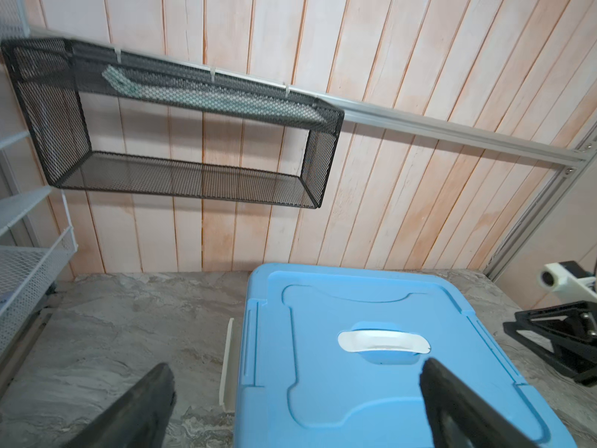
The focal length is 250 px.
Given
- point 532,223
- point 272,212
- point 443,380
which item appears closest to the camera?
point 443,380

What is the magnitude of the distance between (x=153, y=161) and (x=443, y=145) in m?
0.58

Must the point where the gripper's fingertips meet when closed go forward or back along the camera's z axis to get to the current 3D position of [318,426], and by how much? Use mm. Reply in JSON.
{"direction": "forward", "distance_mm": 123}

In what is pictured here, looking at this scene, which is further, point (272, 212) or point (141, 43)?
point (272, 212)

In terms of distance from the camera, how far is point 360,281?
0.38 meters

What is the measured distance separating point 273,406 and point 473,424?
0.20 m

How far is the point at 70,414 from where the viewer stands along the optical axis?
0.32 metres

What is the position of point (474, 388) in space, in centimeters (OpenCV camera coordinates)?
(19.6, 17.1, 27.6)

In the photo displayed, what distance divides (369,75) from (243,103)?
280 mm

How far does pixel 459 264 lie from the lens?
810 millimetres

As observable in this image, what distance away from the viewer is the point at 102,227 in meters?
0.47

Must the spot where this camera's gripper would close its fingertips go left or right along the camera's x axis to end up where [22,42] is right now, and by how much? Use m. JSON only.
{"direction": "left", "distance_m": 0.251}

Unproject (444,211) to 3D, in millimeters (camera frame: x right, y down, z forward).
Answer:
(390, -31, 677)

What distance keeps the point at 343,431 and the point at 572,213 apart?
0.85m

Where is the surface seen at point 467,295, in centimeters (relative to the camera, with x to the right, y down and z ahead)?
(48.0, 19.2, 71.3)

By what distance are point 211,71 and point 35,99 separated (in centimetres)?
19.1

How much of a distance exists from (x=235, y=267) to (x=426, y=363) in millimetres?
540

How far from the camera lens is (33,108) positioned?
0.819 feet

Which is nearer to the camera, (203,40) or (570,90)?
(203,40)

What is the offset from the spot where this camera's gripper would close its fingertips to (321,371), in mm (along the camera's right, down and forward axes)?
(26, 89, 164)

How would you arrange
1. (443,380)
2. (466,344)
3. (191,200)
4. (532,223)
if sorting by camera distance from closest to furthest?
(443,380) → (466,344) → (191,200) → (532,223)

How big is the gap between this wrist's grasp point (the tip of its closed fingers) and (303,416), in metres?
0.17

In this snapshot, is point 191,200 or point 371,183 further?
point 371,183

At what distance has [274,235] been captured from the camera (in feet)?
1.89

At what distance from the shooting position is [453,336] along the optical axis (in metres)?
0.33

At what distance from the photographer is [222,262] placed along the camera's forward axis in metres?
0.57

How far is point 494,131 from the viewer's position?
58.6 centimetres
